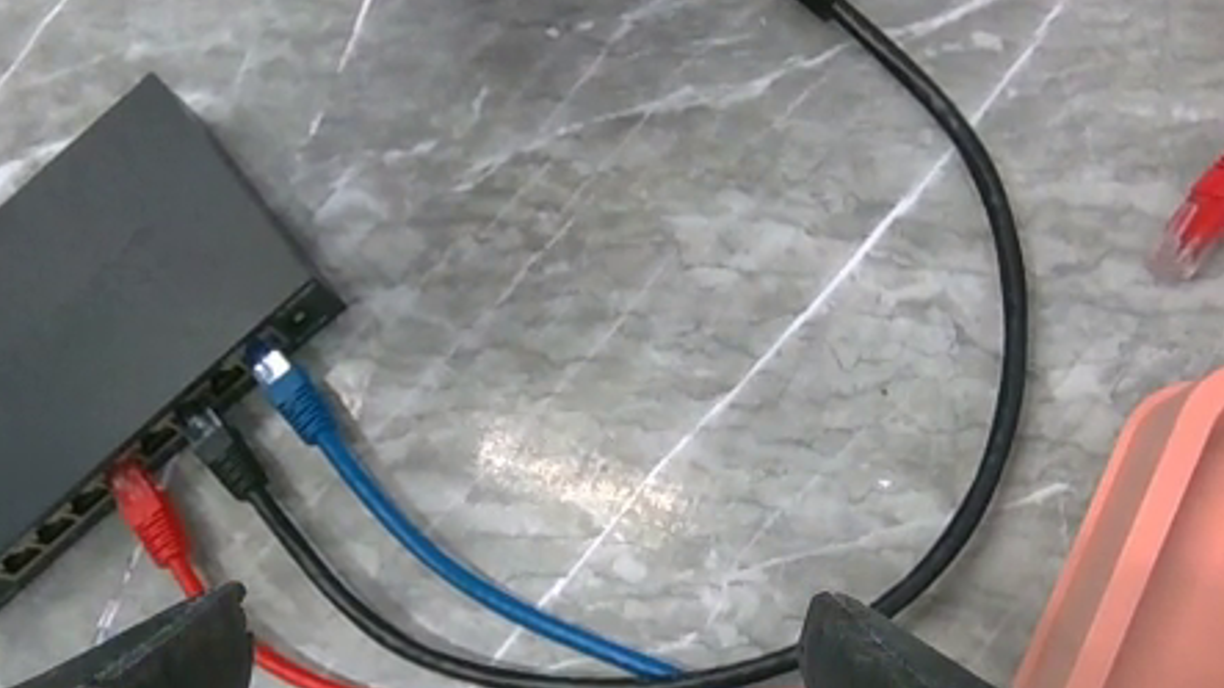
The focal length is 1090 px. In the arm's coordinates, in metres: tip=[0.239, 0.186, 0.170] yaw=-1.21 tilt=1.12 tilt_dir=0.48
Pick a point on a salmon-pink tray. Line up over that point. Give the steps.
Salmon-pink tray: pixel (1203, 631)
Spot straight below the gripper: (689, 680)
Error right in the image: about 0.125 m
Error up in the image: about 0.009 m
Image right, in the arm's axes = (cos(yaw), sin(yaw)) = (cos(-1.21), sin(-1.21)) = (0.353, -0.936)
Image up, in the arm's axes = (-sin(yaw), cos(yaw)) = (0.936, 0.353)
Move = error right * image right + error up * image up = 0.125 * (0.353, -0.936) + 0.009 * (0.936, 0.353) = (0.053, -0.114) m
Goal = tip + move = (0.239, 0.186) + (0.053, -0.114) = (0.292, 0.072) m
Distance to move = sqrt(0.053^2 + (-0.114)^2) = 0.126 m
Lined up before the move (within 0.02 m)? 0.126 >= 0.02, so no
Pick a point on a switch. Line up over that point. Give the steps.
Switch: pixel (70, 341)
Spot straight below the gripper: (689, 680)
Error right in the image: about -0.188 m
Error up in the image: about 0.106 m
Image right, in the arm's axes = (cos(yaw), sin(yaw)) = (cos(-1.21), sin(-1.21)) = (0.353, -0.936)
Image up, in the arm's axes = (-sin(yaw), cos(yaw)) = (0.936, 0.353)
Move = error right * image right + error up * image up = -0.188 * (0.353, -0.936) + 0.106 * (0.936, 0.353) = (0.033, 0.213) m
Goal = tip + move = (0.239, 0.186) + (0.033, 0.213) = (0.272, 0.399) m
Distance to move = sqrt(0.033^2 + 0.213^2) = 0.216 m
Lined up before the move (within 0.02 m)? 0.216 >= 0.02, so no
